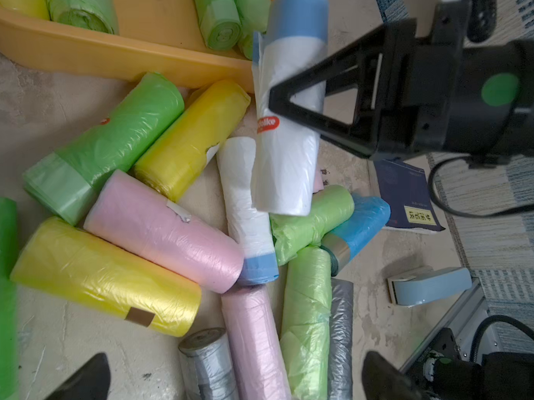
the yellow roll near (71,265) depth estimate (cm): 17
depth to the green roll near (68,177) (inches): 7
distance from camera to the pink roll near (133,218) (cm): 20
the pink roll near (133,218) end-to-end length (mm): 127
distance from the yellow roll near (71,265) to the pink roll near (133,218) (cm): 5
